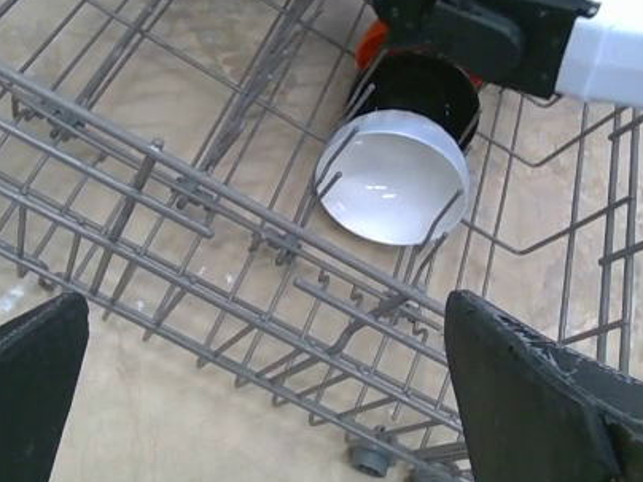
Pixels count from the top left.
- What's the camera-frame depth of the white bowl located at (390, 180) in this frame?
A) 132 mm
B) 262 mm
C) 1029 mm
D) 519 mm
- D
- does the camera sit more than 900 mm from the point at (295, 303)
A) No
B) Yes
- A
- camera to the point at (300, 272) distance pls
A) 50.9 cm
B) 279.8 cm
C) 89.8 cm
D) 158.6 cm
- A
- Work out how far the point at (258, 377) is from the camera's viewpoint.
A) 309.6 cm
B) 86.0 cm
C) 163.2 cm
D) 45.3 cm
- D
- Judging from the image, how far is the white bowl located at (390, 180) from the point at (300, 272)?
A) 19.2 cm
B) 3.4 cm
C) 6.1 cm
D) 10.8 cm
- D
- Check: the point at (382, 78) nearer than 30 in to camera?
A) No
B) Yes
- B
